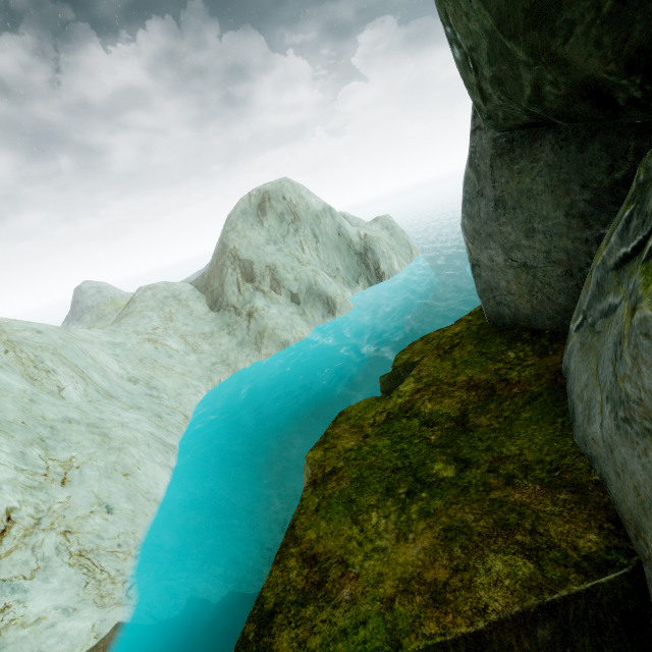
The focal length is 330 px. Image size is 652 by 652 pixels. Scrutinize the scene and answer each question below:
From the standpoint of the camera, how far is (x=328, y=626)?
2412mm

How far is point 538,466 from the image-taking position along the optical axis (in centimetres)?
289

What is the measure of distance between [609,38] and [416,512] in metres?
3.65

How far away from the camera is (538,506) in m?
2.56

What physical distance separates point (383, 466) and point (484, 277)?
324 cm

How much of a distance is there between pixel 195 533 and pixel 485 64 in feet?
56.7

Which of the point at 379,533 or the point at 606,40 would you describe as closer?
the point at 606,40

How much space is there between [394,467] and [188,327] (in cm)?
2689

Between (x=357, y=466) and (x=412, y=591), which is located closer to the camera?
(x=412, y=591)

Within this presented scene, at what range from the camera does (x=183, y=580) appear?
11.6 m

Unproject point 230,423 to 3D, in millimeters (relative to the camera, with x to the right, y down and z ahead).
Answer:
(-6497, 6636, 22234)

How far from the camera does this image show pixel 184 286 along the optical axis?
3147 cm

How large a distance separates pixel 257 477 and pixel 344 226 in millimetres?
27042

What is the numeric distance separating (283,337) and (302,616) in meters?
24.4

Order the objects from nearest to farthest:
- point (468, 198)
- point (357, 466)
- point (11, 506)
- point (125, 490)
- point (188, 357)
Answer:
point (357, 466) → point (468, 198) → point (11, 506) → point (125, 490) → point (188, 357)

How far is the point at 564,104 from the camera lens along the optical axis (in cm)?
236

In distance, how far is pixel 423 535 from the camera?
2.78 metres

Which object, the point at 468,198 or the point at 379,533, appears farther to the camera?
the point at 468,198

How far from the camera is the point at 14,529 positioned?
10.6m

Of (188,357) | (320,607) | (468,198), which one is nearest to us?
(320,607)

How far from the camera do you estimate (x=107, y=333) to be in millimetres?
22516

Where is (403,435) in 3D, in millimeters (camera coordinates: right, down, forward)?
(1028, 1445, 4301)

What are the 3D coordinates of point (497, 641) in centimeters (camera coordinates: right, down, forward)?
(107, 197, 204)
